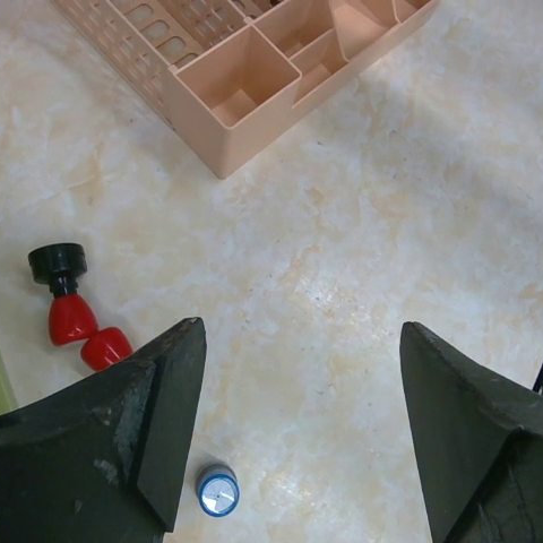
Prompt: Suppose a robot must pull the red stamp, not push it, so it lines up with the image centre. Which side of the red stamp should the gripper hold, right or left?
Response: right

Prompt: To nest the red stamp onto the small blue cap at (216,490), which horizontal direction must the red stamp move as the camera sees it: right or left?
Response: right

